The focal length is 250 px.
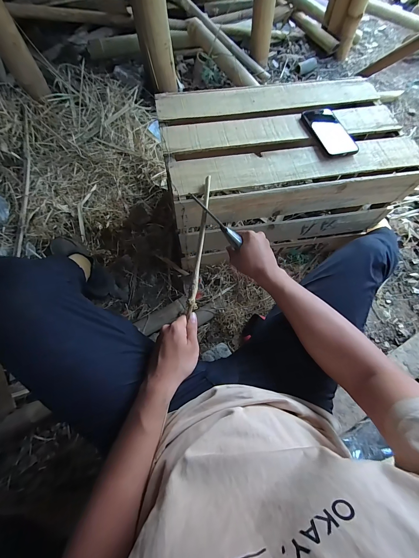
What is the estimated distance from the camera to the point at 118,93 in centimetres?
108.6

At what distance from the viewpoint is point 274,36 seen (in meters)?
1.379

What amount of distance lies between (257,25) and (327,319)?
1522 mm

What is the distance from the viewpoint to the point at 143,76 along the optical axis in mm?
1251

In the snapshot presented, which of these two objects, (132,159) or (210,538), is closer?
(210,538)

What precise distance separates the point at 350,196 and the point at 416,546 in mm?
610

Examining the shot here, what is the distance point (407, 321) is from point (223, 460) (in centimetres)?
80.6

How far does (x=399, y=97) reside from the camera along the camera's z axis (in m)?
1.266

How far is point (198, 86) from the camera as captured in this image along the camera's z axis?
49.67 inches

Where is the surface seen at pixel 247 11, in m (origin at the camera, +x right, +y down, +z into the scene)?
(0.210, -1.487, 1.386)

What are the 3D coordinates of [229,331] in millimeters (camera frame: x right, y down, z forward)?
(60, 154, 737)

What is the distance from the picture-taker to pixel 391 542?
171mm

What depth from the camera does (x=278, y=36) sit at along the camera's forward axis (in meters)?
1.376

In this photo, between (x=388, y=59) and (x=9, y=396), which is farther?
(x=388, y=59)

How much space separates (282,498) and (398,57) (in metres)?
1.648

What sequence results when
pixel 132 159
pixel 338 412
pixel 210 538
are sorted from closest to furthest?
pixel 210 538, pixel 338 412, pixel 132 159

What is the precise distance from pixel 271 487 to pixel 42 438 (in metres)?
0.631

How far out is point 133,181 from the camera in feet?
3.214

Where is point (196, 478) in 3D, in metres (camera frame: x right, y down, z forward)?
(-0.014, 0.217, 0.272)

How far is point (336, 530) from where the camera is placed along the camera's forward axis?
184 mm

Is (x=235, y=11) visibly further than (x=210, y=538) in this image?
Yes

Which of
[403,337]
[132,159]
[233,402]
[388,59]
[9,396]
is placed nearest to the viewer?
[233,402]

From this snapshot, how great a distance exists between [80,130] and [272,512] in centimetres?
127.7
